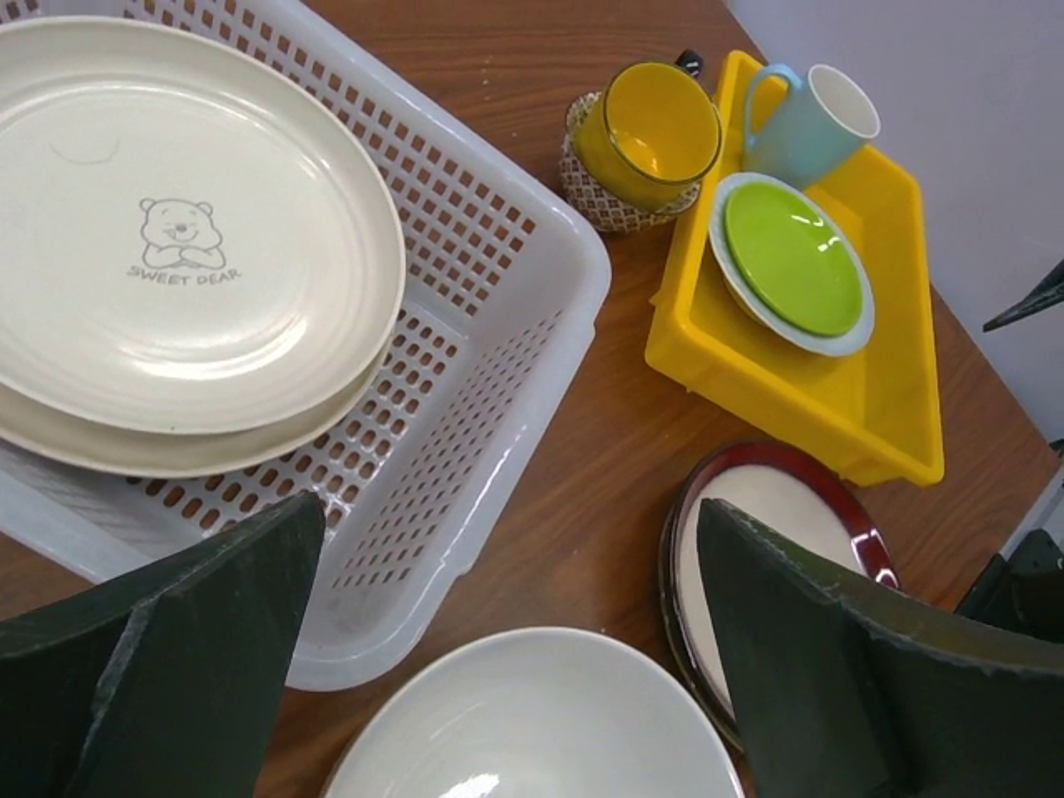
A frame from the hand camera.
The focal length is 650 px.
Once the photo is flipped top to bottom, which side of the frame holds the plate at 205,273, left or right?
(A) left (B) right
(A)
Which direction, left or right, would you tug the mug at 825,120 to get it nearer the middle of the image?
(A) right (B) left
(B)
